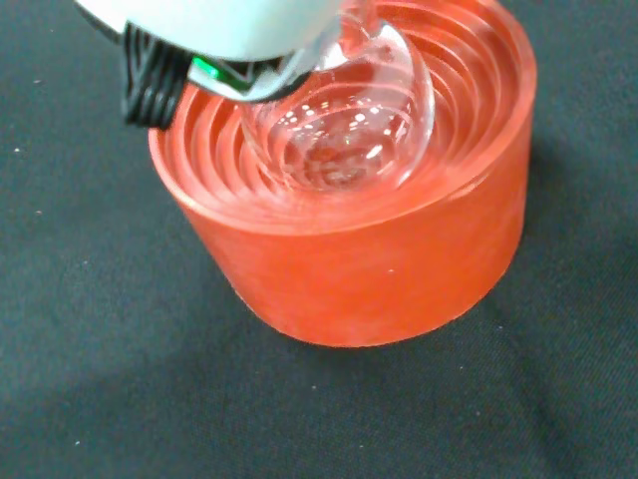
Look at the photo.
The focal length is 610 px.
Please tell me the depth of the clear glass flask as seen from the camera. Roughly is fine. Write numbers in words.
fifteen centimetres
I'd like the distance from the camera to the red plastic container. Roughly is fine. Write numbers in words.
thirteen centimetres
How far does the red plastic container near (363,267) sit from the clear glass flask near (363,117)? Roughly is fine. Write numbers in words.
four centimetres
